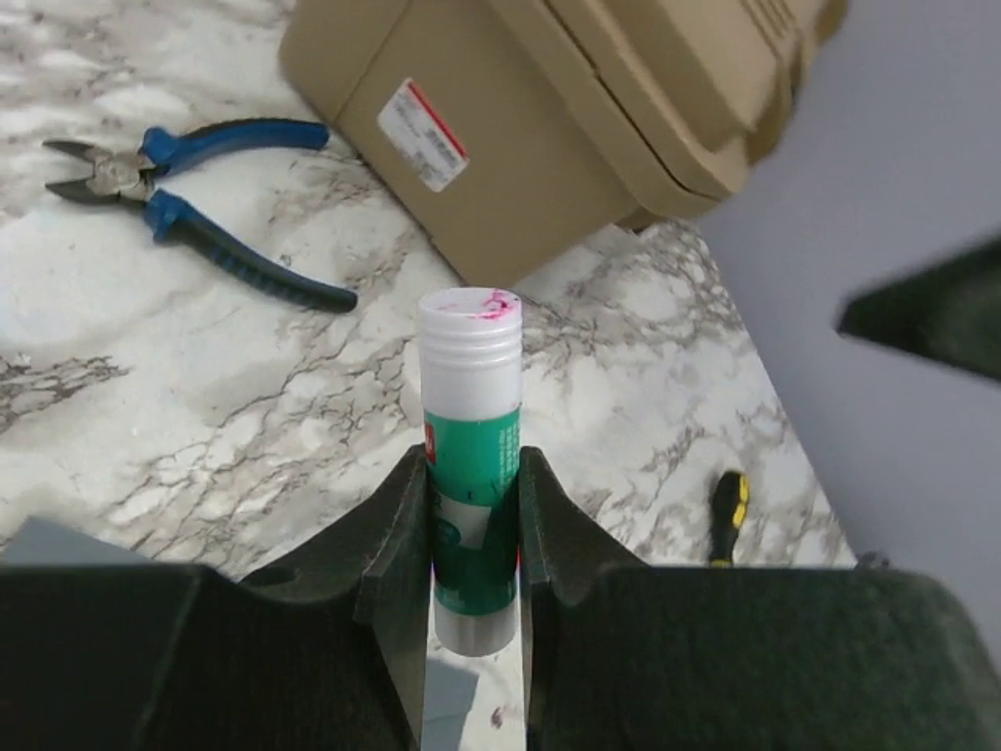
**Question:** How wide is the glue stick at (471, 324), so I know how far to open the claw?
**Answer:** Around 1.8 centimeters.

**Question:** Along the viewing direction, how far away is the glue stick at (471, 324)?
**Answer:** Around 10.8 centimeters.

